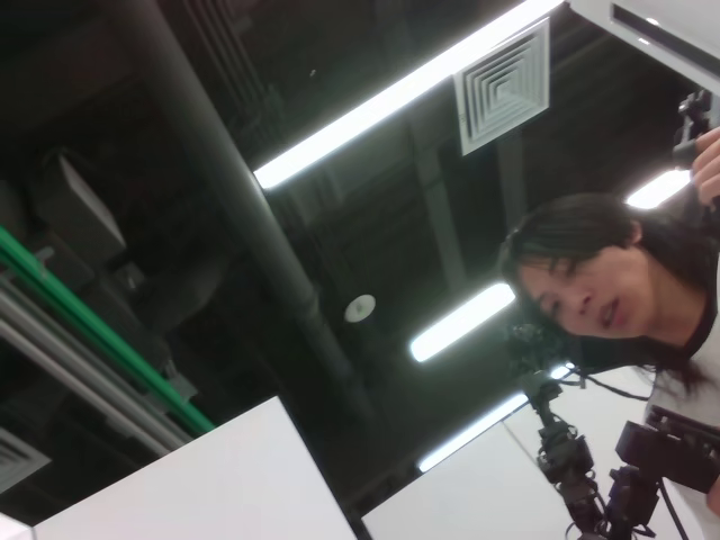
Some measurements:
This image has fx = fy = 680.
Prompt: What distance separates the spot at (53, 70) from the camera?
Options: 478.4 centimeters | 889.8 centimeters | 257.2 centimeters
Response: 257.2 centimeters

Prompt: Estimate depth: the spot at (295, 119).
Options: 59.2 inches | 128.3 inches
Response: 128.3 inches

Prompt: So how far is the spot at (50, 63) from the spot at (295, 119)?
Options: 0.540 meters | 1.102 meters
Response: 1.102 meters

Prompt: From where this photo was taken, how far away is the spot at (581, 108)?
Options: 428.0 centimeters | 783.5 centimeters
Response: 428.0 centimeters

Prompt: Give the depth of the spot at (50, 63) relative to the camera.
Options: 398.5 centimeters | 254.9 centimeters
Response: 254.9 centimeters

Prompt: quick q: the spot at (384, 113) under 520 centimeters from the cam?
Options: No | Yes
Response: Yes

